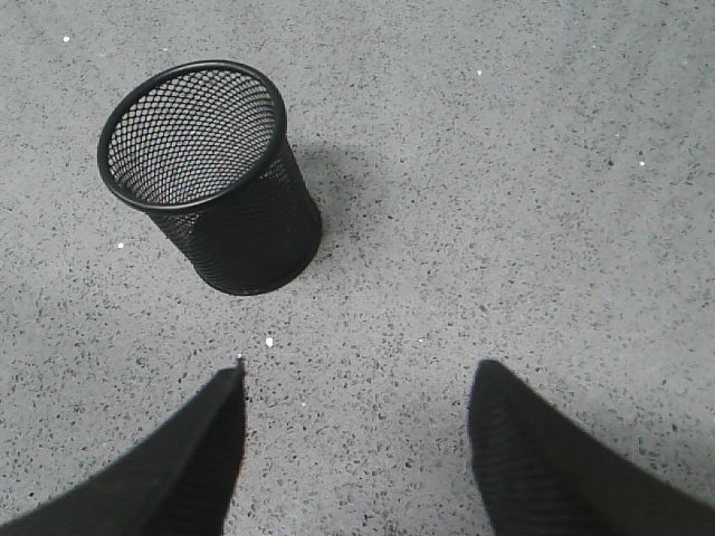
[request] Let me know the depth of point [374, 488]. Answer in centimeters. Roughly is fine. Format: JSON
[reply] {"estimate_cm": 26}
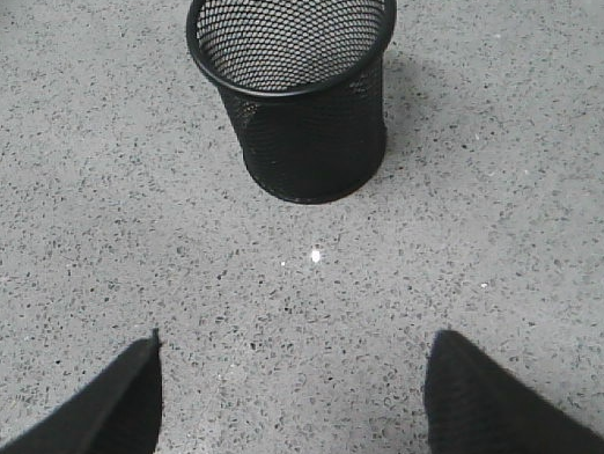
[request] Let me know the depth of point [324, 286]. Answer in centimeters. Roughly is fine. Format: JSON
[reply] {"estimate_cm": 29}
